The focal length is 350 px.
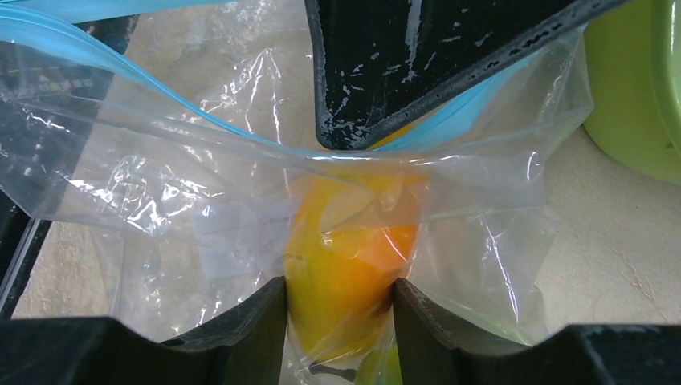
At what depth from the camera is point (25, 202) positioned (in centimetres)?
17.6

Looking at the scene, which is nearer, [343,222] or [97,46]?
[343,222]

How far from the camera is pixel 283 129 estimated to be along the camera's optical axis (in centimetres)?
18.4

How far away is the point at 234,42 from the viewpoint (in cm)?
18.0

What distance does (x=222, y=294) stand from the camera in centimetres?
18.6

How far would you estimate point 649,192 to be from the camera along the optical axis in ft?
0.658

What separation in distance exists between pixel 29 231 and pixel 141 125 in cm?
7.8

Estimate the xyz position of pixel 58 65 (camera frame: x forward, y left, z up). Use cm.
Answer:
(17.7, 14.9, 6.8)

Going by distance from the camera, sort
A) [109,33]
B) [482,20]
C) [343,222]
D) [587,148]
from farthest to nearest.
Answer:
1. [587,148]
2. [109,33]
3. [343,222]
4. [482,20]

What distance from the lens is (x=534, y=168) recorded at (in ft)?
0.640

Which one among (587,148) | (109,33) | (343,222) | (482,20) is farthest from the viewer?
(587,148)

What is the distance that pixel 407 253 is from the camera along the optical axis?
13.8cm

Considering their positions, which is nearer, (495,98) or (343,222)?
(343,222)

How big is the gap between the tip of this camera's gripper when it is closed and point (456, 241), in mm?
80

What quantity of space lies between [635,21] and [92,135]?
0.250 metres

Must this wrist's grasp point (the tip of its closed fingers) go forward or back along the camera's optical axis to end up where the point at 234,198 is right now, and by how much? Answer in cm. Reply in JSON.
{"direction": "forward", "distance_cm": 3.8}

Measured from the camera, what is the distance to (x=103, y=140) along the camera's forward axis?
0.181m

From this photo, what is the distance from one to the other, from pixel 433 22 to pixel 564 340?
2.23 inches

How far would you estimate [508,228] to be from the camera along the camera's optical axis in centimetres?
19.5

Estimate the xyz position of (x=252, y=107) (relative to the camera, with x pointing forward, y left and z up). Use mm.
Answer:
(182, 49, 47)

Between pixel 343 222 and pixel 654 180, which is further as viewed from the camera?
pixel 654 180

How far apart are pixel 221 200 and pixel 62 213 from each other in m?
0.082

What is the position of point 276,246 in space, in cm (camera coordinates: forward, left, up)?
(18.4, 3.7, -2.6)

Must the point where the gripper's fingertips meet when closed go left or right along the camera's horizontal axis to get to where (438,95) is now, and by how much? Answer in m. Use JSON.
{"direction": "right", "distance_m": 0.022}

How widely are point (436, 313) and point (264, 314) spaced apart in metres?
0.047

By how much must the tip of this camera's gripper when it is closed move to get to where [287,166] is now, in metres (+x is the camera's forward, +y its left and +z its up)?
(0.036, 0.028, 0.052)
